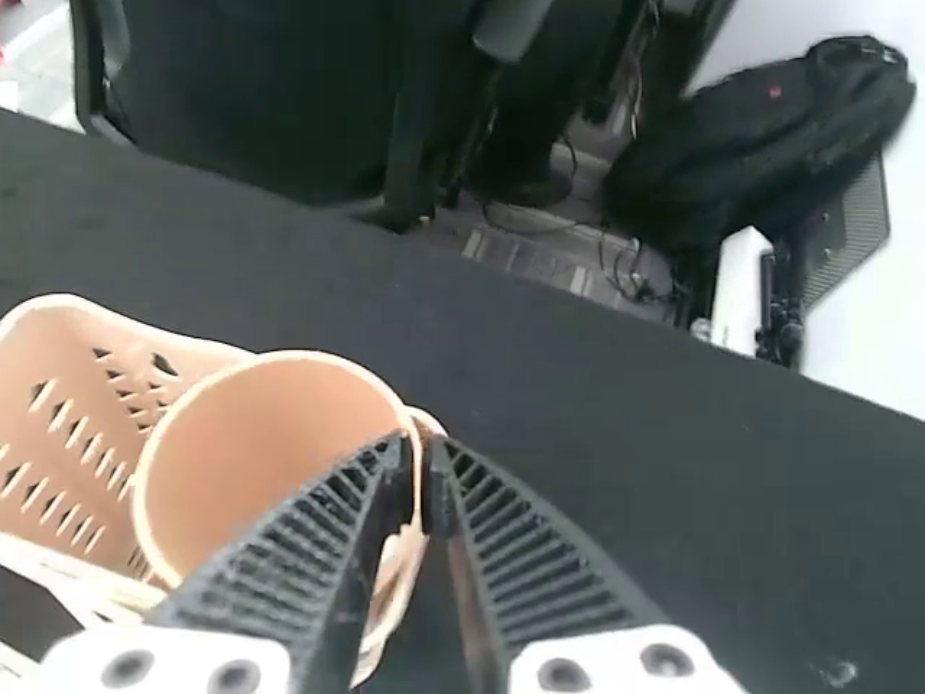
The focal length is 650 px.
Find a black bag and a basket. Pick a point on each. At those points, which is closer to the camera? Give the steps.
Black bag: at (766, 138), depth ≈ 107.2 cm
Basket: at (58, 420), depth ≈ 22.9 cm
Depths: 22.9 < 107.2
Closer to the camera: basket
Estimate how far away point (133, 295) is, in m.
0.372
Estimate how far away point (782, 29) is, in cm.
115.7
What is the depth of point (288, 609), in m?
0.085
